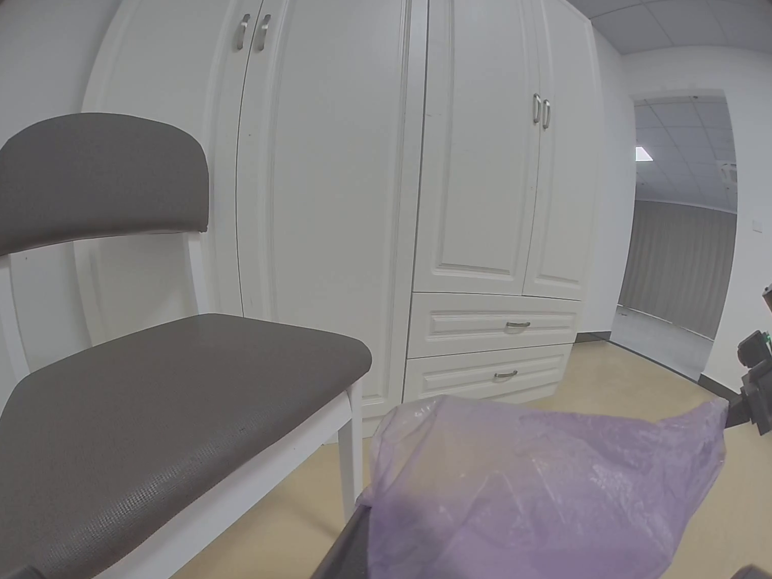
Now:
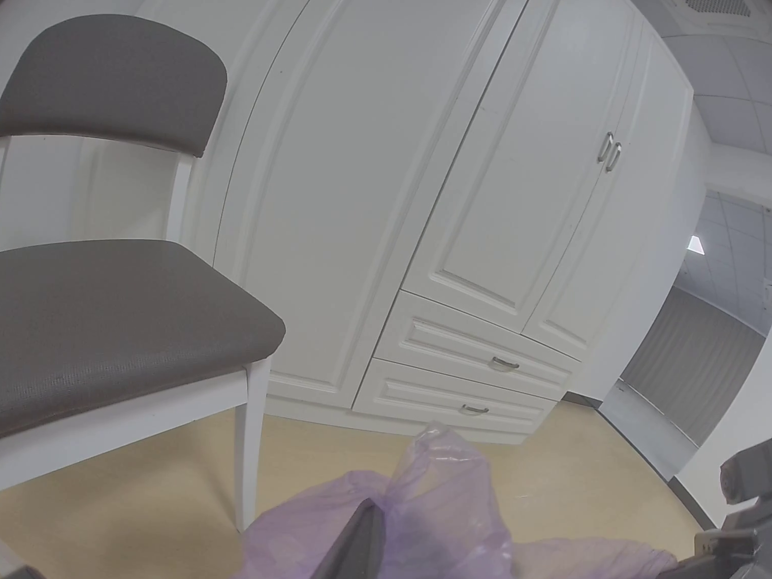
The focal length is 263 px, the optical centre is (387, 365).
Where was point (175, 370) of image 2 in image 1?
[320, 397]
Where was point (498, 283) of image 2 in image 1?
[489, 258]
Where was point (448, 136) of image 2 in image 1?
[409, 149]
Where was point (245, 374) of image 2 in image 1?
[347, 395]
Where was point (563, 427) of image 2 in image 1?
[584, 366]
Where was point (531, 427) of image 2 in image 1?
[558, 374]
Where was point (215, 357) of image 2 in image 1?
[341, 380]
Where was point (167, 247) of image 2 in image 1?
[207, 319]
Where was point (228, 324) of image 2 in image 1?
[333, 354]
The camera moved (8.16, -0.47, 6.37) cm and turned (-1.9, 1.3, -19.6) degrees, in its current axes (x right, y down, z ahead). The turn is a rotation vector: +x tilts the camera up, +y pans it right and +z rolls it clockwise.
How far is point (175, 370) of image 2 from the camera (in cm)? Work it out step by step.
Same point in image 1: (320, 397)
Lens distortion: too large to triangulate
Estimated depth: about 15.3 cm
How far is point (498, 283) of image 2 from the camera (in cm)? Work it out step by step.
Same point in image 1: (489, 258)
Lens distortion: too large to triangulate
Estimated depth: about 61.9 cm
